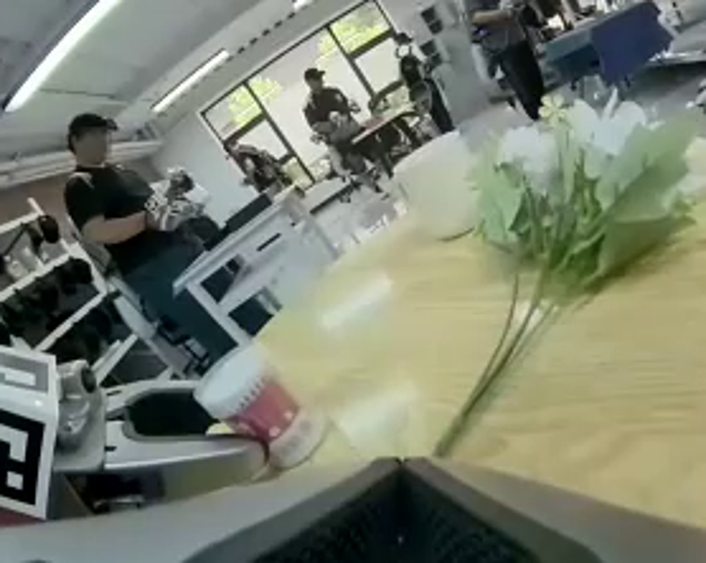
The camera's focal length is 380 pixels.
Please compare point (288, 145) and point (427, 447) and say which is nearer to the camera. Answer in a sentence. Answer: I'd say point (427, 447).
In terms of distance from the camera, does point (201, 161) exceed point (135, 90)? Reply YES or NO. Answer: YES
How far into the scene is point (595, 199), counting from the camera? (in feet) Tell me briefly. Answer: Roughly 0.6 feet from the viewpoint.
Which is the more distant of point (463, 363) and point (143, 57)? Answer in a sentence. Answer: That would be point (143, 57).
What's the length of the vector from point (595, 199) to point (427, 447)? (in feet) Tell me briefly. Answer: approx 0.5 feet
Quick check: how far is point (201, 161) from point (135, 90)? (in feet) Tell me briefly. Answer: Approximately 3.9 feet.
